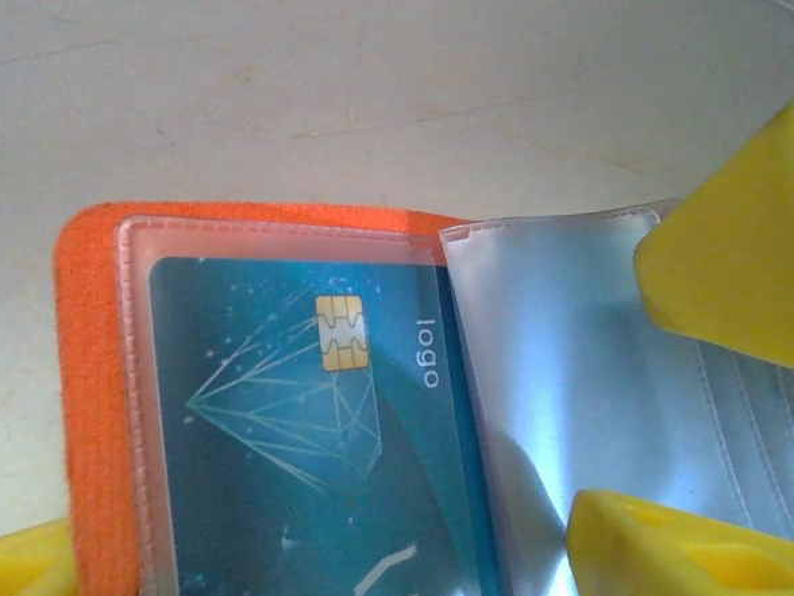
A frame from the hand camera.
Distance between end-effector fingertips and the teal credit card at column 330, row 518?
25mm
